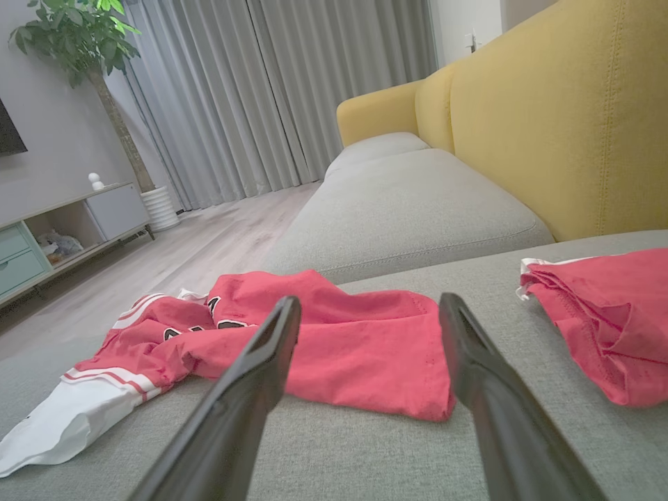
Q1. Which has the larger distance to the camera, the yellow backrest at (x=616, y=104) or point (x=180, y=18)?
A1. Point (x=180, y=18).

